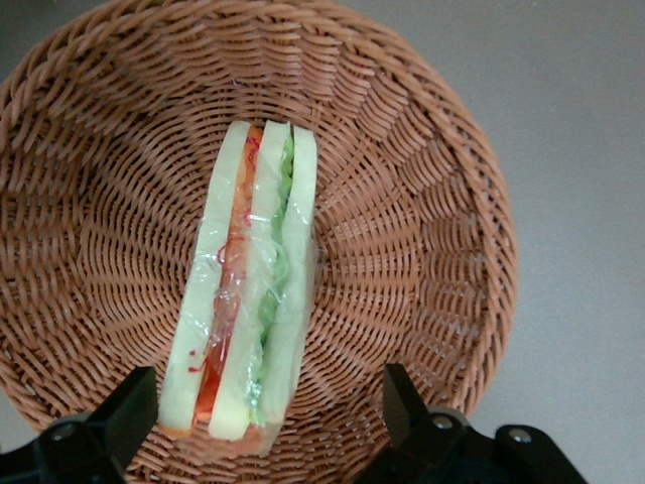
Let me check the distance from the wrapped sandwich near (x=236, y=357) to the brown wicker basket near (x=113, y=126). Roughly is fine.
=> 6 in
